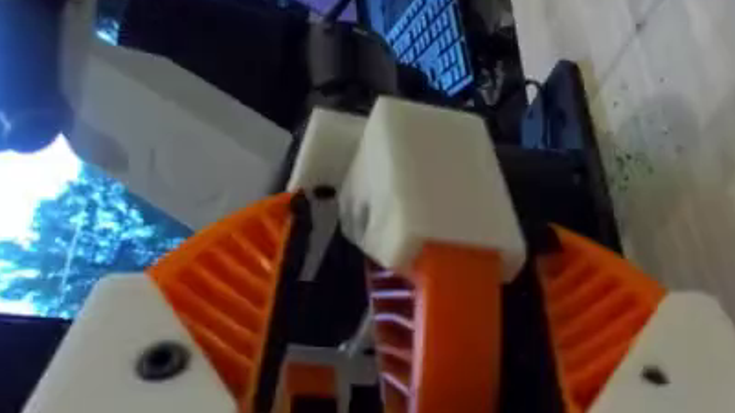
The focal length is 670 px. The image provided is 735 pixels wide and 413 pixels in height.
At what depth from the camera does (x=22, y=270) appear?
305.4cm

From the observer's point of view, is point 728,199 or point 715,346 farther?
point 728,199

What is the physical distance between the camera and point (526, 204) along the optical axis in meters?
0.376

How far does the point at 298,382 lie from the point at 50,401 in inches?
5.85

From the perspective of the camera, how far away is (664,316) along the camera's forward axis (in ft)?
0.475

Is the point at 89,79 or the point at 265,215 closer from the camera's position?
the point at 265,215

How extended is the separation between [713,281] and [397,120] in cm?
19.8

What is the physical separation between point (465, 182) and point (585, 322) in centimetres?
4.0

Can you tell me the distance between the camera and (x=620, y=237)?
0.363m

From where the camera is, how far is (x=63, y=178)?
3.196 metres

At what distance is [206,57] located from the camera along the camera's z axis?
0.269 m

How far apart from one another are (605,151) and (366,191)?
27.1 centimetres

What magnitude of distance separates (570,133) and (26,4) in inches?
12.06

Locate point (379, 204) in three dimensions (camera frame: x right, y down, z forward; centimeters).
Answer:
(0.3, 0.0, 14.9)

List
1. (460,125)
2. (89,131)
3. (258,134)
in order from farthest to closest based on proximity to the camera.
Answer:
(89,131), (258,134), (460,125)

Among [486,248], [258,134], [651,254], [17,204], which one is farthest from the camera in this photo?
[17,204]

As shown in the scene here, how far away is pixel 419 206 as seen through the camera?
0.139 meters

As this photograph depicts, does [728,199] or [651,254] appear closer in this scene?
[728,199]

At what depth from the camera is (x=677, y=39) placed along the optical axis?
0.334 meters

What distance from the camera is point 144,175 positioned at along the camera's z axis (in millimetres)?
250

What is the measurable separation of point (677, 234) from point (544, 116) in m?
0.161

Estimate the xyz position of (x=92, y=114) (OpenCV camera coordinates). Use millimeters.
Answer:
(-99, -33, 247)

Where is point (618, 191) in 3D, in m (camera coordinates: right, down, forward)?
(0.141, -0.008, 0.371)
